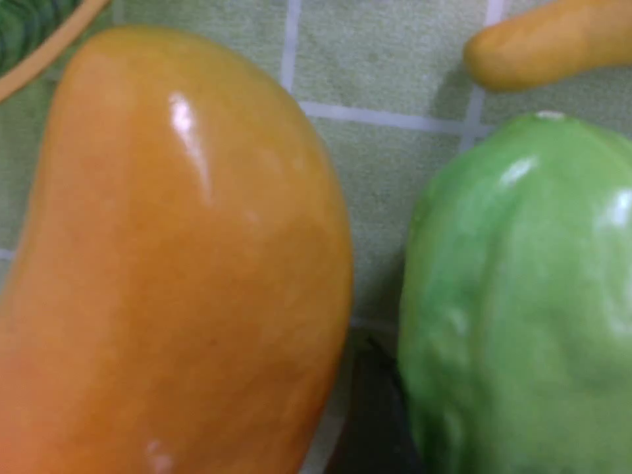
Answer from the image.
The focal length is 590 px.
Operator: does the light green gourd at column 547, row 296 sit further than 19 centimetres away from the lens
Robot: no
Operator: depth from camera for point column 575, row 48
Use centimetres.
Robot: Roughly 9.9 centimetres from the viewpoint.
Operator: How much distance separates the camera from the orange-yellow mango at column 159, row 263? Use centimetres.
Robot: 9.4 centimetres, roughly.
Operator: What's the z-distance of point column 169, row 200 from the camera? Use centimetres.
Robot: I'd say 9.2 centimetres.
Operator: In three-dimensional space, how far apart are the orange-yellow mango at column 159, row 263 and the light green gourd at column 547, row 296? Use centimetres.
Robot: It's about 5.8 centimetres.
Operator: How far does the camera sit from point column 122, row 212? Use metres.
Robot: It's about 0.093 metres away.
